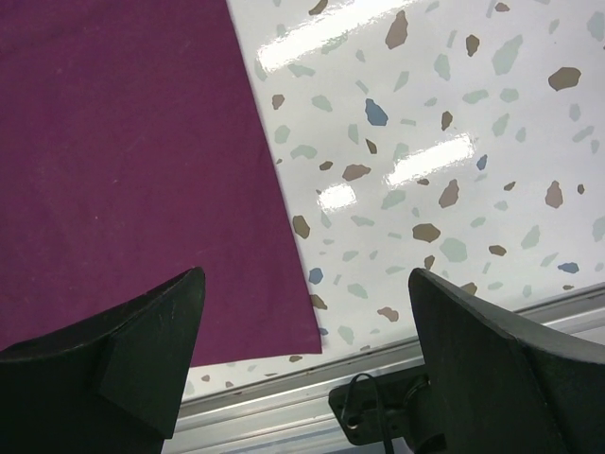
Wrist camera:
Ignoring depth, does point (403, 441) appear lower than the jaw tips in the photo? yes
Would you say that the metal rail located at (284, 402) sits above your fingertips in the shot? no
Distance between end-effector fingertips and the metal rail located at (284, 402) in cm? 27.3 cm
